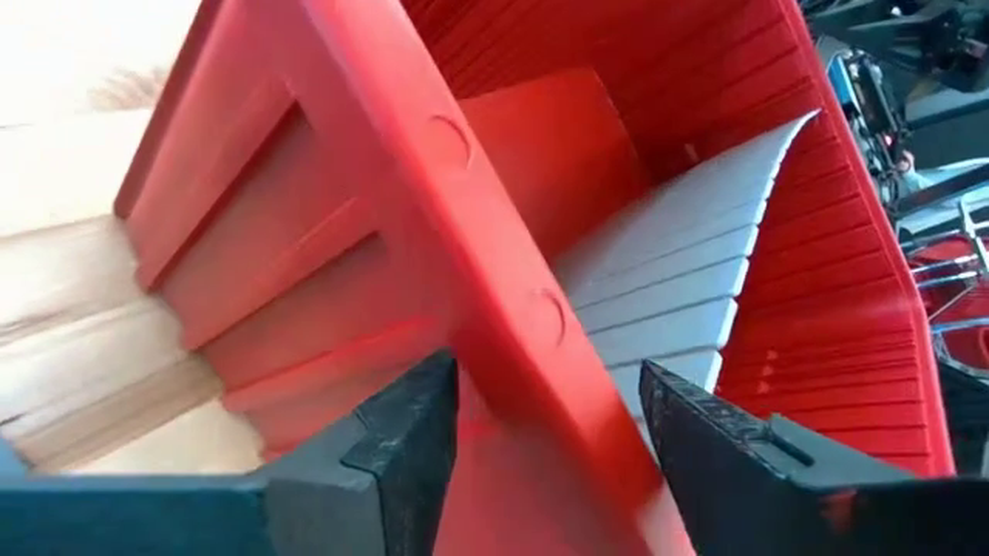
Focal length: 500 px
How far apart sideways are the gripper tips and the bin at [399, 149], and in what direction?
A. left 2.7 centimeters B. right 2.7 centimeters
A
